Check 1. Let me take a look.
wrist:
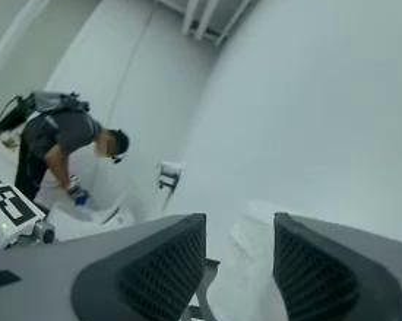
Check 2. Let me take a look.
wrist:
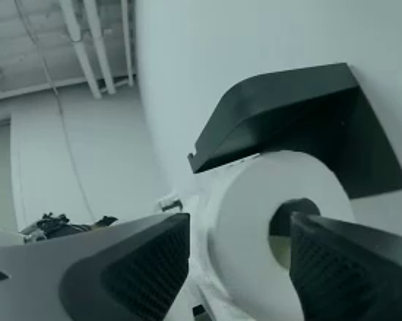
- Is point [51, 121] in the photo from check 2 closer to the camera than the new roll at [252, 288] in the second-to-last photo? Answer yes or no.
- No.
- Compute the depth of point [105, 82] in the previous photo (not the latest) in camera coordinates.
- 2.2m.
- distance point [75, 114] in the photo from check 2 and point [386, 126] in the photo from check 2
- 2.8m.
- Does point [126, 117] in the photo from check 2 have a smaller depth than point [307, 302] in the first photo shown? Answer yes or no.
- No.
